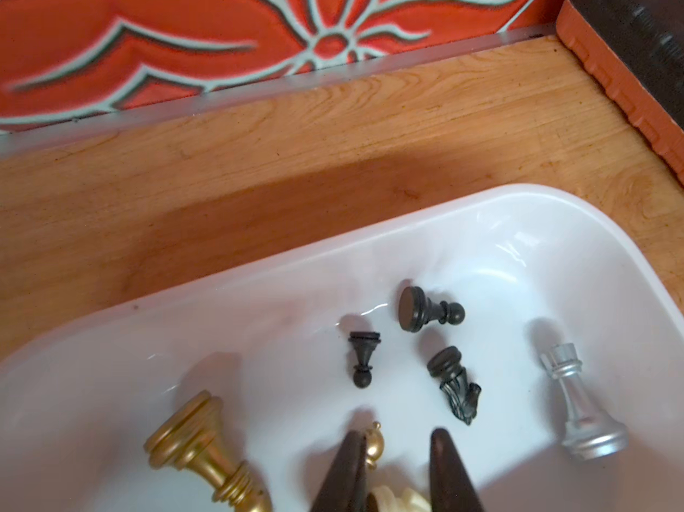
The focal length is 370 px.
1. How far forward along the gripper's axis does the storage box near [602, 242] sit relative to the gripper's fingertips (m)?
0.079 meters
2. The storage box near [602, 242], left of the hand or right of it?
right
